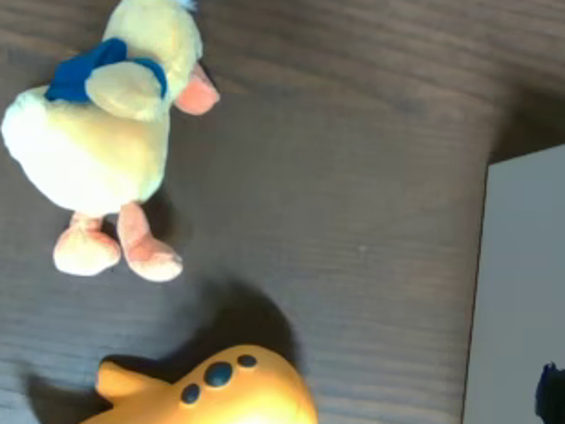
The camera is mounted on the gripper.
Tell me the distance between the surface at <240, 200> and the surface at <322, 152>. 56 mm
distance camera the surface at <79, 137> 256 mm
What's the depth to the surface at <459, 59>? 366 mm
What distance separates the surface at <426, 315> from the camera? 350 mm
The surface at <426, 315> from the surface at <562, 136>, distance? 145 mm
